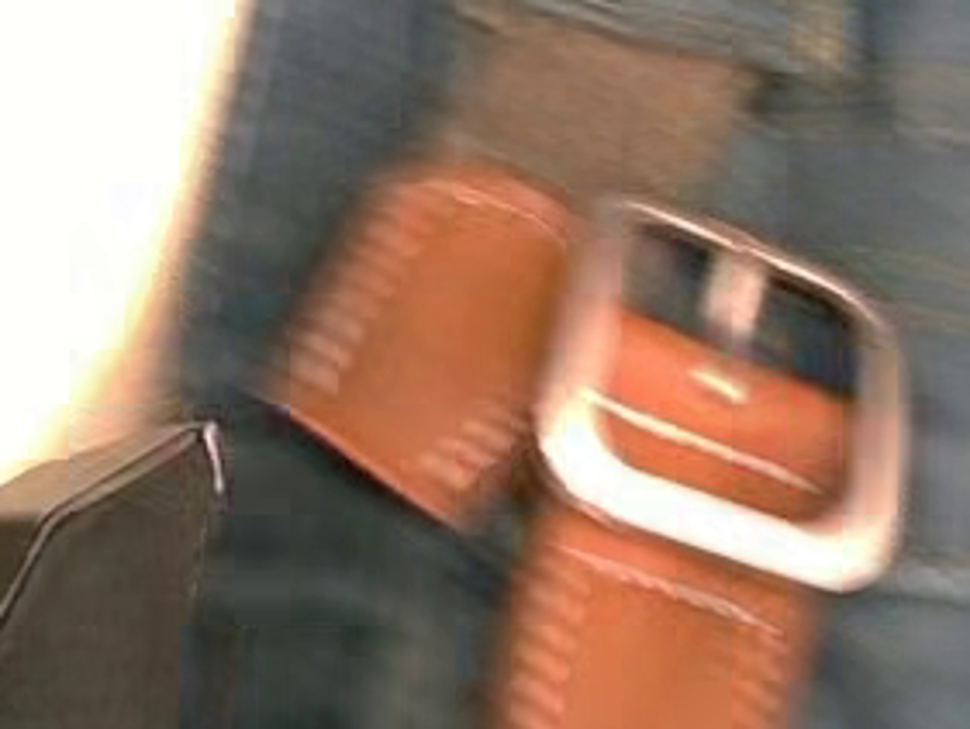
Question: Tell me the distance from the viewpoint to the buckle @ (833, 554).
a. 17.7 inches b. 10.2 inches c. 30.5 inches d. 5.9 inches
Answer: d

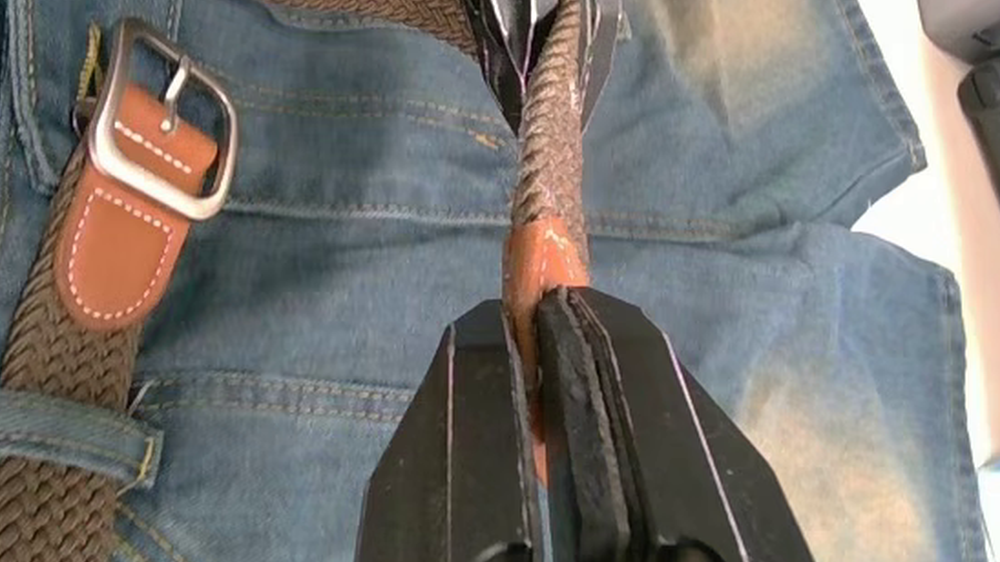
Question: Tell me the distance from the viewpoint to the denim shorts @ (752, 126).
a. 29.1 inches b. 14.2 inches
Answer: b

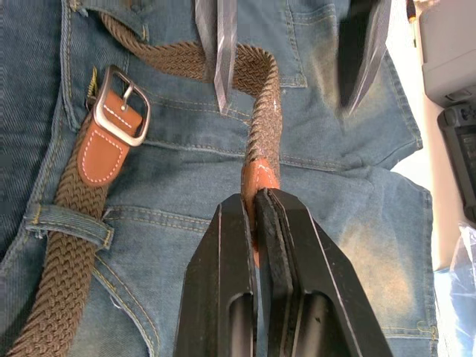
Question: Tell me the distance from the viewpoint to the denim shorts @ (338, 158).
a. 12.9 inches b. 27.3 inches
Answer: a

